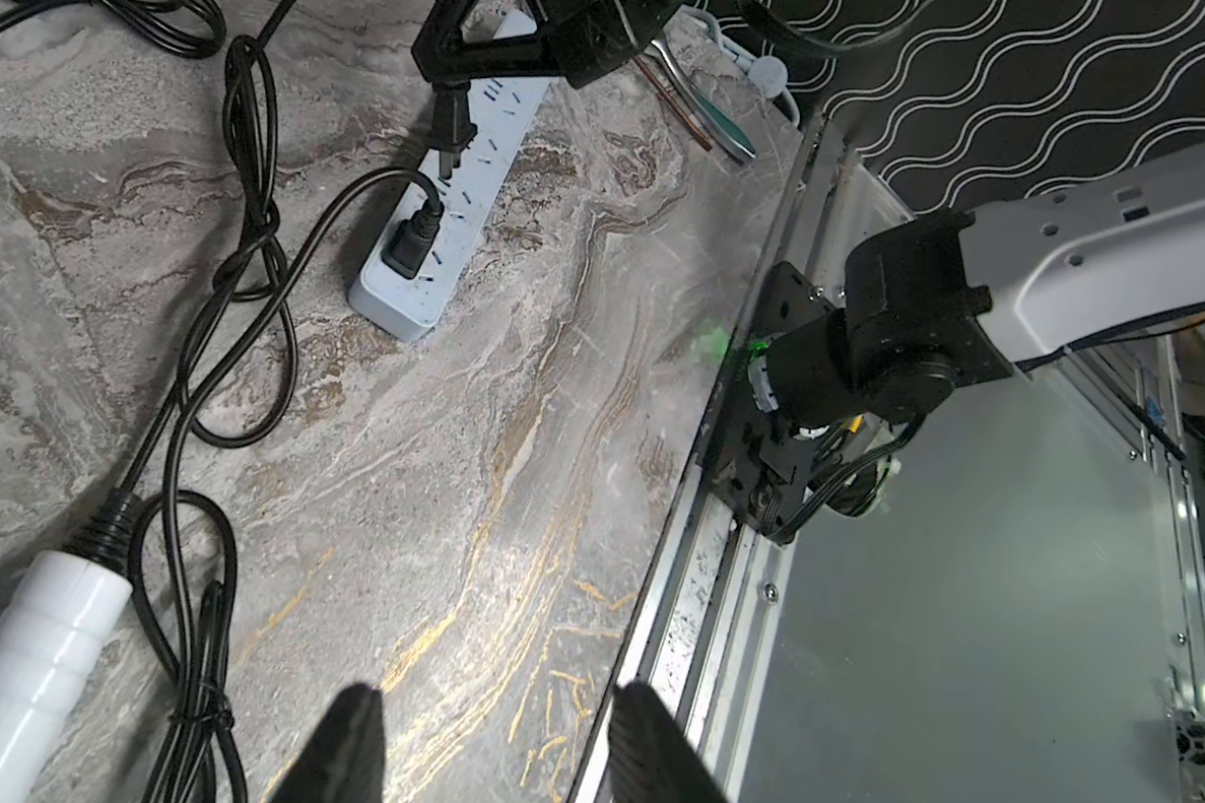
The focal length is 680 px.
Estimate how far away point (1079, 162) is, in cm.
56.1
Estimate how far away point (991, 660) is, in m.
0.480
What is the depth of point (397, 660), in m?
0.298
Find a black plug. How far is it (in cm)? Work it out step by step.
Position in the image: (411, 243)
Edge pixels: (396, 271), (435, 196)
Size in the image = √((435 - 396)² + (271 - 196)²) = 85 px
True size ≈ 4.0 cm
Depth = focal length · true size / size in the image = 680 · 4.0 / 85 = 32.0 cm
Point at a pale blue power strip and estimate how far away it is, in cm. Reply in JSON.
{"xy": [398, 303], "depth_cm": 32.7}
